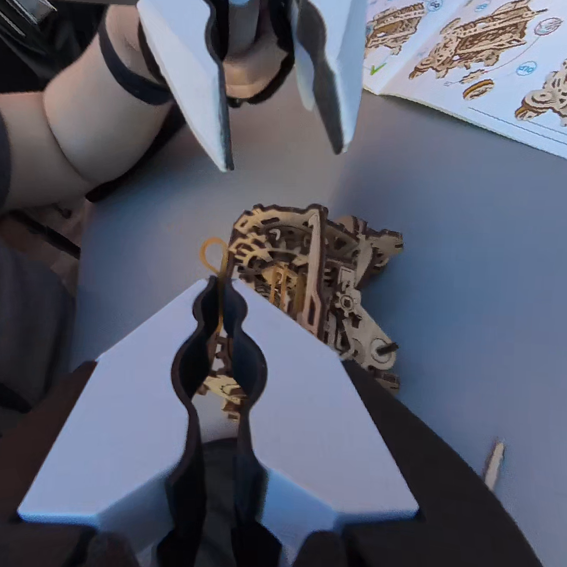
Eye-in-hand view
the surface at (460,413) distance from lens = 17.2 cm.
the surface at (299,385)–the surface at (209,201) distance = 27.7 cm.
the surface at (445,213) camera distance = 22.1 cm.
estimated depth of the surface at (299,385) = 8.8 cm.
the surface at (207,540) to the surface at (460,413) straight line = 12.2 cm.
